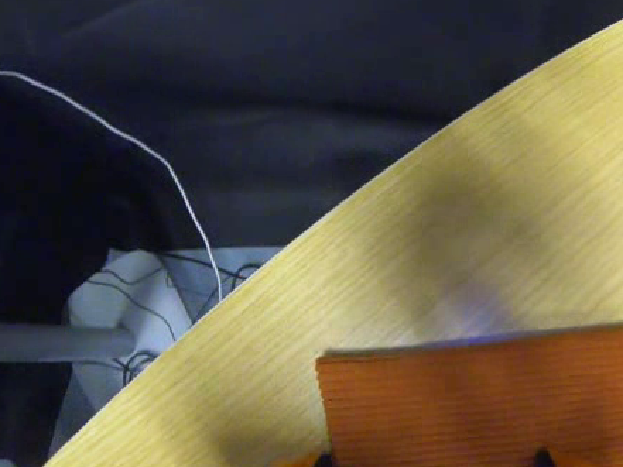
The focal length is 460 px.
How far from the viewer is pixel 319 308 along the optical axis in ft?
0.473

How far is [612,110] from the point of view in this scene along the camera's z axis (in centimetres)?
13.7

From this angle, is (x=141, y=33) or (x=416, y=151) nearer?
(x=416, y=151)

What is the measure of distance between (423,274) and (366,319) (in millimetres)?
24

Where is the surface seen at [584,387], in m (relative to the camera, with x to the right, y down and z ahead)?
(0.083, 0.054, 0.114)

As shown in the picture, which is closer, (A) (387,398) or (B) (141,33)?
(A) (387,398)

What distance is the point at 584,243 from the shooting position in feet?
0.419

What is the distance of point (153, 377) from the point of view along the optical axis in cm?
15.4

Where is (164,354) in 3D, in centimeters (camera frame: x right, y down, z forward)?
(-5.6, 4.7, 15.5)

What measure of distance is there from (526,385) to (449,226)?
6.3 centimetres

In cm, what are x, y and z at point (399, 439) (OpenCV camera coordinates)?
(2.4, 7.3, 12.5)

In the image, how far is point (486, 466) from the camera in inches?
4.53

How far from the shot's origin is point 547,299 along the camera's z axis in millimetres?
126

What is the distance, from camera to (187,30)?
48.7 cm

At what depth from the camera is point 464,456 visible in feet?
0.387

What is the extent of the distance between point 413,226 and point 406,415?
6.9 centimetres

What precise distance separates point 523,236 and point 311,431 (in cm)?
10.1

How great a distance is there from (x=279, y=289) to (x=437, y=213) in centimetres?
5.9

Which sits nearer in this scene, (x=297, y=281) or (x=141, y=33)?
(x=297, y=281)

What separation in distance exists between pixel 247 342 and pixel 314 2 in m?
0.460

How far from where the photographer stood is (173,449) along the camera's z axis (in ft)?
0.479
